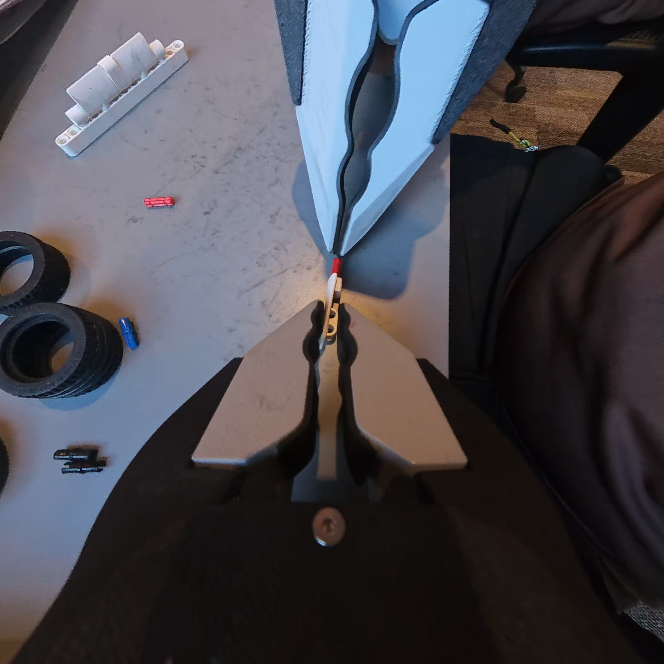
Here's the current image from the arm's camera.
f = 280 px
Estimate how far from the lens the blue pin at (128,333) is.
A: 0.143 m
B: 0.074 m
A: 0.143 m
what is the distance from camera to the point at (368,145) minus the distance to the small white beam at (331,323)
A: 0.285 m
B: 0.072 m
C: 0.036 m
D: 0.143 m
C: 0.036 m
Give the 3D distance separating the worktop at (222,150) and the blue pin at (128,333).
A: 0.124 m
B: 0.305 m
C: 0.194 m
A: 0.124 m
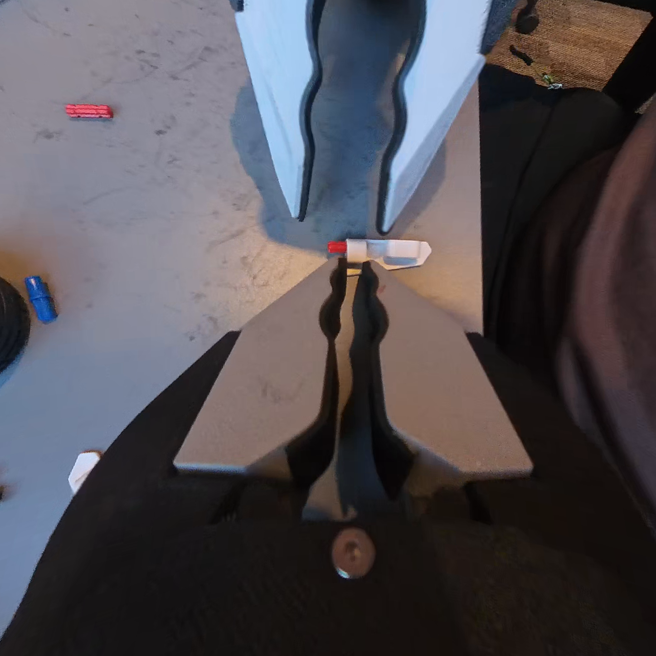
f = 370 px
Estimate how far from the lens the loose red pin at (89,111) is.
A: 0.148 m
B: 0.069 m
A: 0.148 m
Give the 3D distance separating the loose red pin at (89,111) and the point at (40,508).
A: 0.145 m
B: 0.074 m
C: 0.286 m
A: 0.145 m
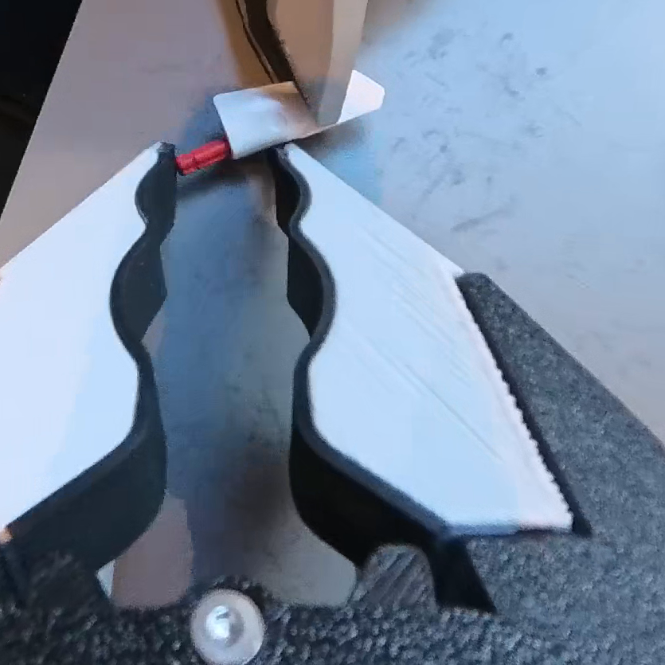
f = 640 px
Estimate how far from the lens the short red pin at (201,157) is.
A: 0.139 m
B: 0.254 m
A: 0.139 m
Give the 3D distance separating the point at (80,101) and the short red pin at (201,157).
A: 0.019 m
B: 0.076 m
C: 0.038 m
C: 0.038 m
